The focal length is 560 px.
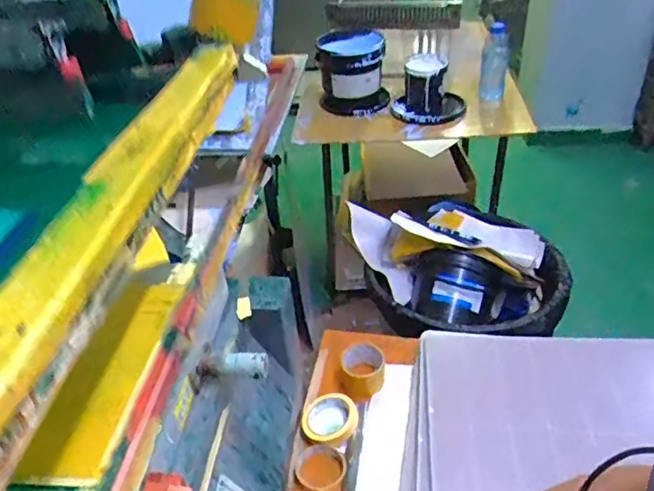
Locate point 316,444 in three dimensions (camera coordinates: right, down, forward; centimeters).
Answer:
(-1.9, 35.3, 99.6)

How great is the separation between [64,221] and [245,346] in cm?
54.1

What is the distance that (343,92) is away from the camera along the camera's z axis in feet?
5.595

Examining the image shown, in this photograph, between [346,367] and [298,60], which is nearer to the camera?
[346,367]

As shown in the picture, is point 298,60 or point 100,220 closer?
point 100,220

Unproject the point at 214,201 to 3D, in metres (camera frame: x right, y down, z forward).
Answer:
(-0.315, -0.124, 1.571)

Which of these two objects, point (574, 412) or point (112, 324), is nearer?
point (112, 324)

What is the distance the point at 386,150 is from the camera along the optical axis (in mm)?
2376

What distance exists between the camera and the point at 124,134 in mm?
490

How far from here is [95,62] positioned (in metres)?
0.677

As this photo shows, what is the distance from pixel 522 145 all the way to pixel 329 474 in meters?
2.204

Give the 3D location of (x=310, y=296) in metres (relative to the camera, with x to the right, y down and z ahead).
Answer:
(-0.061, 0.195, 2.131)

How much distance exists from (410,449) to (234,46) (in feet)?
2.163

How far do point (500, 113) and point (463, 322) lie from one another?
601 millimetres

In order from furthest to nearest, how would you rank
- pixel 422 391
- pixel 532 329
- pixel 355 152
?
pixel 355 152
pixel 532 329
pixel 422 391

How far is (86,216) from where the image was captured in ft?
1.270

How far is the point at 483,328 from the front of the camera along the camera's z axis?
1.411m

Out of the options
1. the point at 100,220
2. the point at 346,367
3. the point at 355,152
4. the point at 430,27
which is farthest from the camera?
the point at 355,152

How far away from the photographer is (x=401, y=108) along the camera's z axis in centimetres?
167.8

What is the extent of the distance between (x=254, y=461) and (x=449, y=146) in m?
1.695

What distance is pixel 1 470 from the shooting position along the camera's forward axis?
28.5 centimetres

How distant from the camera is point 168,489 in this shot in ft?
1.927

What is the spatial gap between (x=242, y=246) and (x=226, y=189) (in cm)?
68.6
